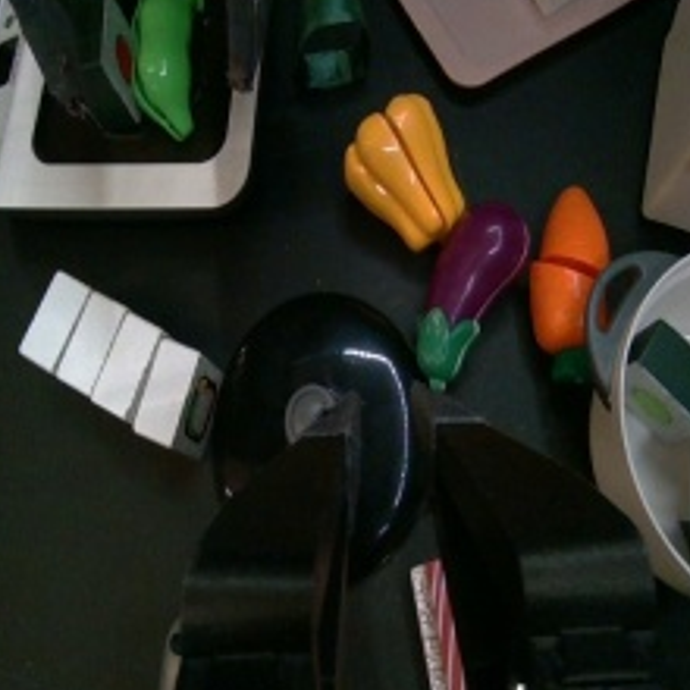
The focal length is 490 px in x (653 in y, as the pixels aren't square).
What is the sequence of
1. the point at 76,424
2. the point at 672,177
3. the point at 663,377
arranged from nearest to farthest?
the point at 663,377, the point at 672,177, the point at 76,424

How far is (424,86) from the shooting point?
30.0 centimetres

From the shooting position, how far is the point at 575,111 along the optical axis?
28.3 cm

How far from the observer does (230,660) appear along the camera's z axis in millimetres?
70

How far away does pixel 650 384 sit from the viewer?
205 millimetres

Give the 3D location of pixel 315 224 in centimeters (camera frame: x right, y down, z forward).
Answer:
(-1.7, -5.2, 28.4)

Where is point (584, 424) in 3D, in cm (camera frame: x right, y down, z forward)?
(12.0, 3.0, 24.1)

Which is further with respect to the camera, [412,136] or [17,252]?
[17,252]

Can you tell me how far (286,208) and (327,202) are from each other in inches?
0.95

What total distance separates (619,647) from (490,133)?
0.838ft

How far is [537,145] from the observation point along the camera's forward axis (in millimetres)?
280

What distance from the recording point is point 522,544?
0.236 feet

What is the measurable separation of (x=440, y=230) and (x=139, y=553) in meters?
0.196

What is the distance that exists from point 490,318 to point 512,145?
3.19 inches

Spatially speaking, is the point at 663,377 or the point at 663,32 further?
the point at 663,32

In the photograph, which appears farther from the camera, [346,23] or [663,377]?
[346,23]

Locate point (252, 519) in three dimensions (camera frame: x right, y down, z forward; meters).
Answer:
(-0.015, 0.022, 0.083)

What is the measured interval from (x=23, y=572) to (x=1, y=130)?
0.598ft

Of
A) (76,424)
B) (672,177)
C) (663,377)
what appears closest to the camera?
(663,377)

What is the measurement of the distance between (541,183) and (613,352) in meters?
0.096

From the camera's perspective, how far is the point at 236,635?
0.070 m

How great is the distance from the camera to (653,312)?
0.724 feet

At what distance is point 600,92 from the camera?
0.935 feet
